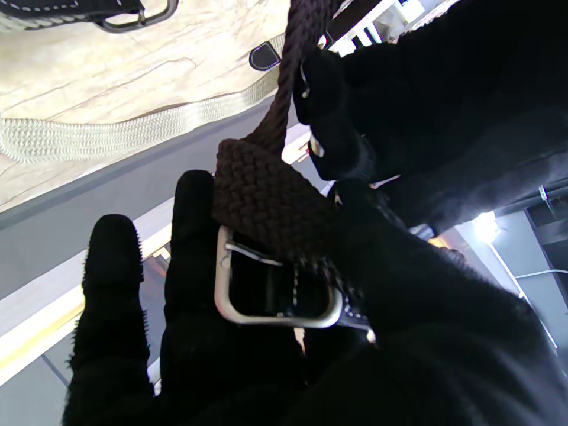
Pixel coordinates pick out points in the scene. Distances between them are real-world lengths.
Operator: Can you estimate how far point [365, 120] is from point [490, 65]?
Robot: 5.1 centimeters
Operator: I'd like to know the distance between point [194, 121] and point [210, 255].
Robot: 36.6 centimeters
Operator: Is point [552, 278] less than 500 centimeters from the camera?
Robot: yep
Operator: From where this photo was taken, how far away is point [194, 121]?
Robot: 42.8 centimeters
